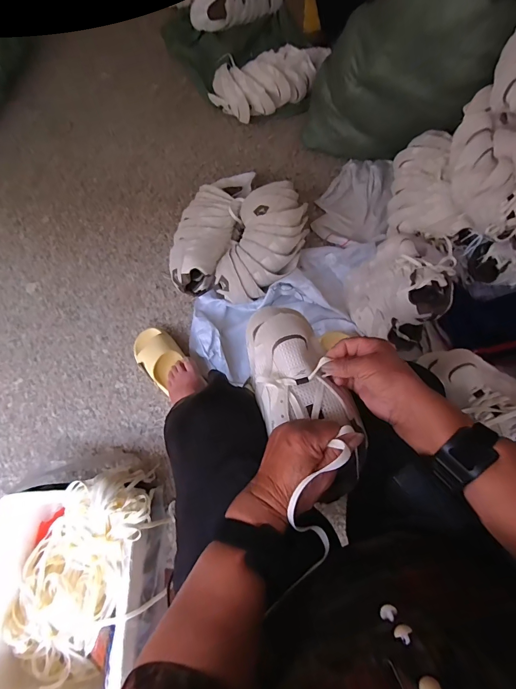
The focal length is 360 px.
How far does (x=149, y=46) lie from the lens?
1457 mm

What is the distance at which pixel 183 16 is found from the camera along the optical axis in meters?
1.518

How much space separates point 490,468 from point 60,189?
1.344m

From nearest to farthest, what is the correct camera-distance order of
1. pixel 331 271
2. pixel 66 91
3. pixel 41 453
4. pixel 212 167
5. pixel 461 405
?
1. pixel 461 405
2. pixel 41 453
3. pixel 331 271
4. pixel 212 167
5. pixel 66 91

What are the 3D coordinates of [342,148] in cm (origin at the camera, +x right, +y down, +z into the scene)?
(27.9, -64.3, 117.0)

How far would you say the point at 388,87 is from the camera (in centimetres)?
88.0

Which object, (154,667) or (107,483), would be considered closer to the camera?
(154,667)

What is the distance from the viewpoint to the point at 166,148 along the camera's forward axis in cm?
123.7

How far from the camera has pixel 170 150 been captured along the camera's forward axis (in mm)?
1233

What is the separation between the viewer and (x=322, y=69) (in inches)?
41.44

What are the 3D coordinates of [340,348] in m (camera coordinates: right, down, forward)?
(0.096, 0.004, 0.416)

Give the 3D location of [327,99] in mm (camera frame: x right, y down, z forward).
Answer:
(207, -730, 1062)

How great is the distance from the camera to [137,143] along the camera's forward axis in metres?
1.249

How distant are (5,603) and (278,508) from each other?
625mm

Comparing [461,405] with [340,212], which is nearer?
[461,405]

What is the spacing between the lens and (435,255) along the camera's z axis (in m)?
0.885

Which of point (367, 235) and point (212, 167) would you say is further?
point (212, 167)

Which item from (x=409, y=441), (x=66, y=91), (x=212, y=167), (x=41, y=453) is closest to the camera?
(x=409, y=441)

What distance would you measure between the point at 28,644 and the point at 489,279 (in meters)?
1.208

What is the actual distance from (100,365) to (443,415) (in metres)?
0.822

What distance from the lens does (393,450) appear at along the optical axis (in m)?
0.406

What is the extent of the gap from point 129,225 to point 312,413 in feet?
3.111

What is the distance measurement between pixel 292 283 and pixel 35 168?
3.215 feet
